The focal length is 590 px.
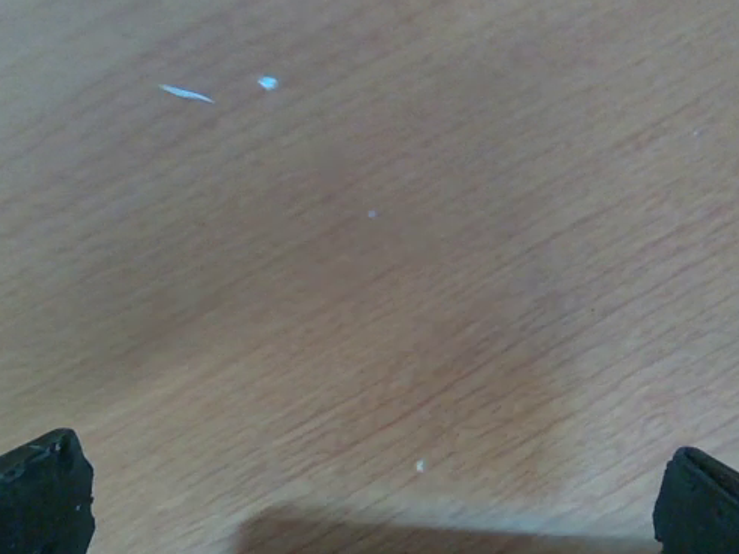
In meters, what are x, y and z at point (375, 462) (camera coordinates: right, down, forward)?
(0.001, 0.037, 0.120)

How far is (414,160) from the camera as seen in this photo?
0.391ft

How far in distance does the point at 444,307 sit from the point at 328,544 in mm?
53

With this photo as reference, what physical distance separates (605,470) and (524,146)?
69mm

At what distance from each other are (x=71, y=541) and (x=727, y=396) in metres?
0.13

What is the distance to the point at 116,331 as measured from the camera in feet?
0.39

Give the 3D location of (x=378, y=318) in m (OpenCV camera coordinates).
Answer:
(0.002, 0.008, 0.119)

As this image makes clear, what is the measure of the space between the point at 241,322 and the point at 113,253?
0.095 feet

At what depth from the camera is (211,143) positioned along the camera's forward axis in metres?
0.12

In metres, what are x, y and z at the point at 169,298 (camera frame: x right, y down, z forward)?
(-0.040, 0.004, 0.118)

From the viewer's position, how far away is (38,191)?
11.6 cm

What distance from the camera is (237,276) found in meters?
0.12

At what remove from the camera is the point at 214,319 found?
11.8cm

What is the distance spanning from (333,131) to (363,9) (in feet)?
0.09

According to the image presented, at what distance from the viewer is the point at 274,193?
0.12 metres

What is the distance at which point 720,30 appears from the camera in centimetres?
12.1

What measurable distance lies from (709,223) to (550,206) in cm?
3.4

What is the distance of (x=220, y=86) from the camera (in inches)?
4.62
